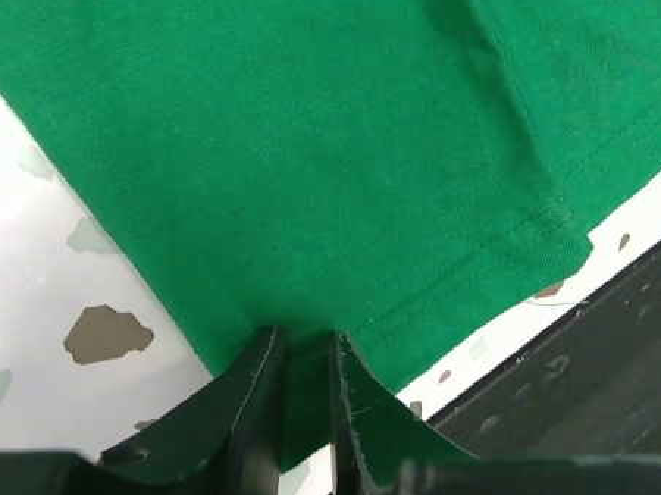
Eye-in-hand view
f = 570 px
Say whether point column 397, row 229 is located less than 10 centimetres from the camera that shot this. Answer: No.
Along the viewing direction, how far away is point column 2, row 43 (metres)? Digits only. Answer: 0.114
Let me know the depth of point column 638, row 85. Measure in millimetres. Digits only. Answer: 164
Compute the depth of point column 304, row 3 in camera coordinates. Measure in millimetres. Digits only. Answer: 131
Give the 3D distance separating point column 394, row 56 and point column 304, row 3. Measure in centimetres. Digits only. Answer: 2.5
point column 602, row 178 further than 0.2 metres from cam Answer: No.
